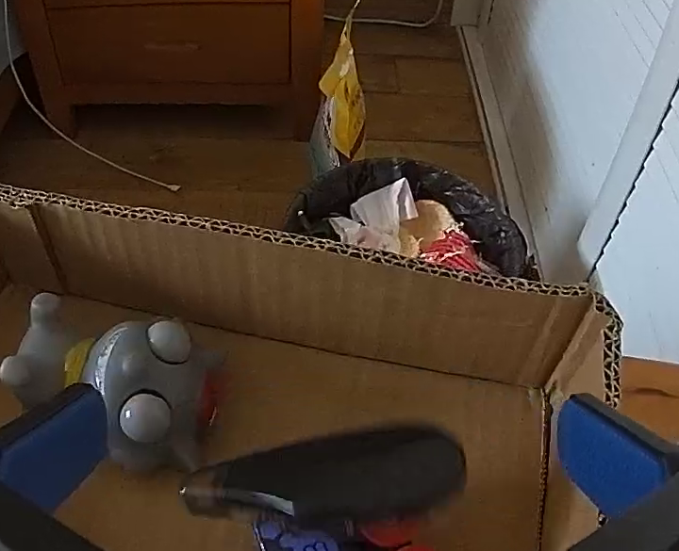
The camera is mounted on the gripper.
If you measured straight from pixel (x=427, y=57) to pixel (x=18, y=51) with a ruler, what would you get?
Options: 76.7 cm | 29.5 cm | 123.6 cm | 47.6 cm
76.7 cm
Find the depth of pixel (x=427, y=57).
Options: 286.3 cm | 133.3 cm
133.3 cm
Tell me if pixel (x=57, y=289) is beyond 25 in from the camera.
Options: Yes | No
No
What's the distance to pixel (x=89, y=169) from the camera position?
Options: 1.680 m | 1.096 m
1.096 m
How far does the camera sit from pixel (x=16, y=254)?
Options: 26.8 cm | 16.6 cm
26.8 cm
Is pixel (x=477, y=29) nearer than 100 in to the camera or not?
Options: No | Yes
Yes
